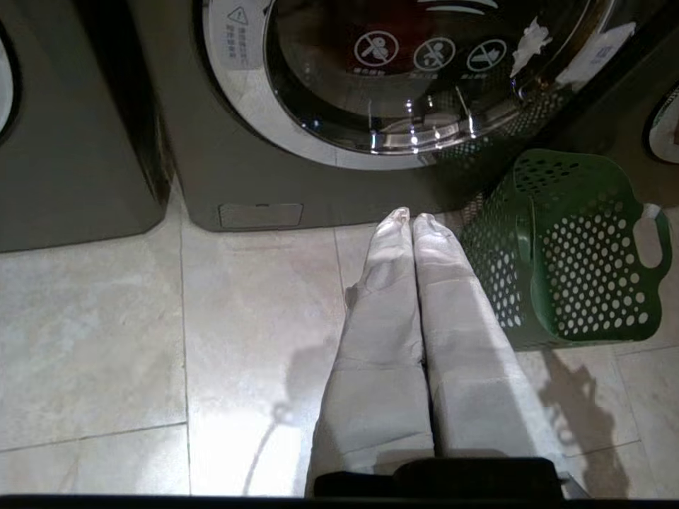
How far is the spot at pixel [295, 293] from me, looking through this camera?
1009 mm.
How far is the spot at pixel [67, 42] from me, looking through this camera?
525 mm.
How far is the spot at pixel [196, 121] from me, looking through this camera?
660 mm.
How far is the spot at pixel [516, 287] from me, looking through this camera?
813 mm.
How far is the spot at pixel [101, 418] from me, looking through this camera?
866 mm.
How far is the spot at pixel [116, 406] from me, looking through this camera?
878 mm.
